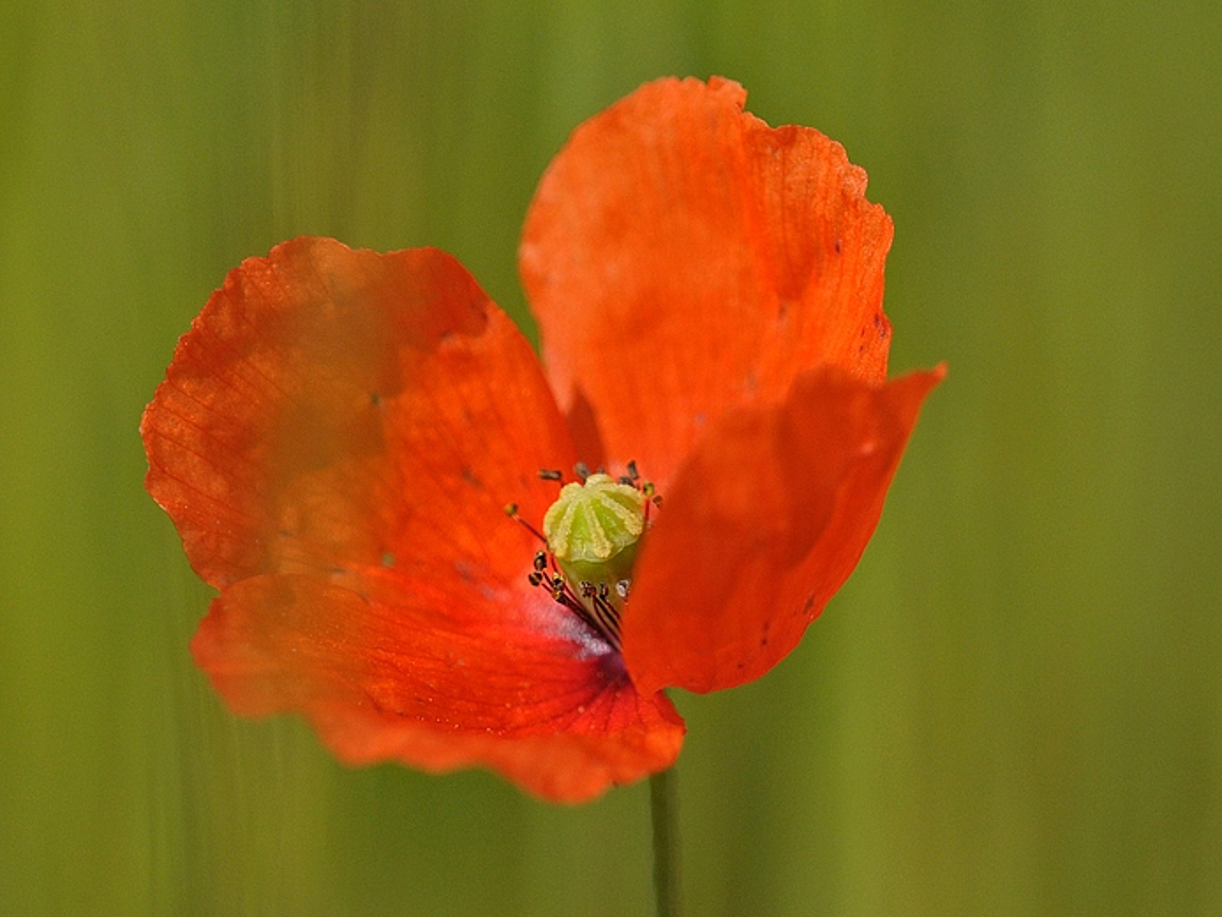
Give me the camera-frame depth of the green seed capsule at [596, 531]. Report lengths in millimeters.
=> I'd say 187 millimeters.
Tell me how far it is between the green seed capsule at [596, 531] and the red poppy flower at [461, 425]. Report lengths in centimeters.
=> It's about 1.4 centimeters.
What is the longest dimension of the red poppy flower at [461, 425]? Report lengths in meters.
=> It comes to about 0.056 meters.
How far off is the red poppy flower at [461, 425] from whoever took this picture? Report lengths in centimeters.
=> The depth is 19.5 centimeters.
